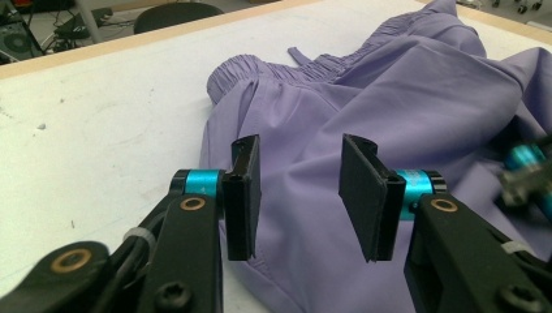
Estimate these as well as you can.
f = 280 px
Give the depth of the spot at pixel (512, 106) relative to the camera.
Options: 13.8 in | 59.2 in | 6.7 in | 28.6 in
6.7 in
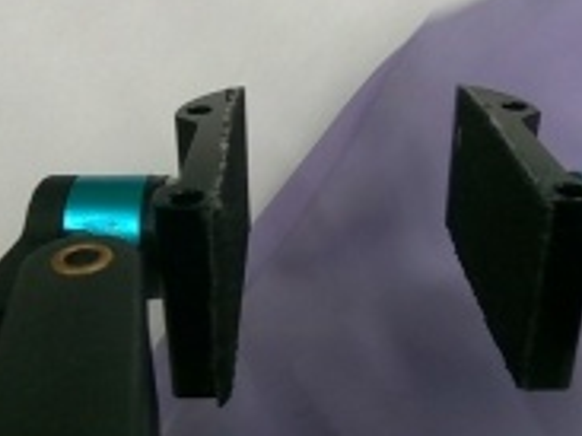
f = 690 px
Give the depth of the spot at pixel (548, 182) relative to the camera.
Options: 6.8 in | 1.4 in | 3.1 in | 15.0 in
3.1 in
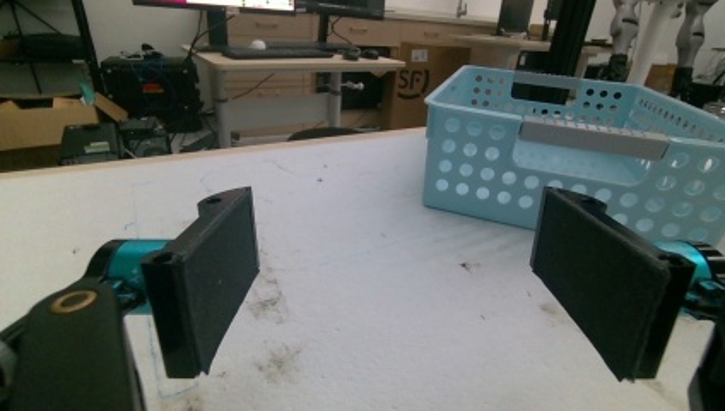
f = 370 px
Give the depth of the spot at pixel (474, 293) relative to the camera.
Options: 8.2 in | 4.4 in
8.2 in
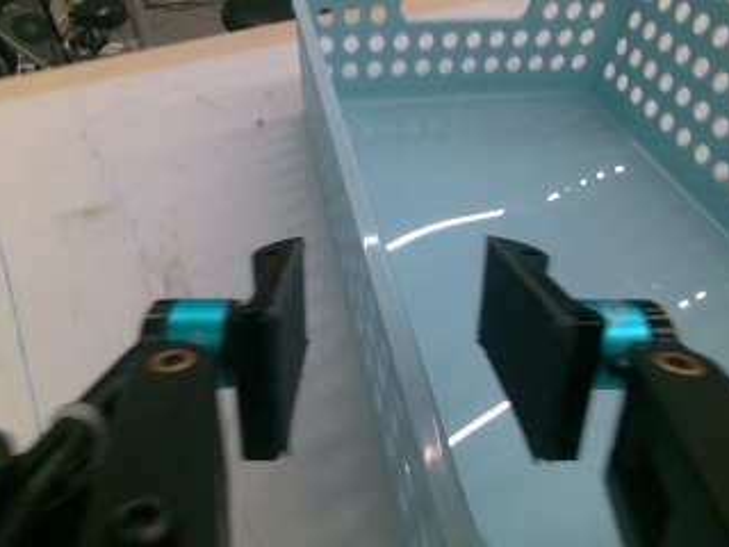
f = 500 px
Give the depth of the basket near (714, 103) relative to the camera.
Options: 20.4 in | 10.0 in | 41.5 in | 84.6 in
10.0 in
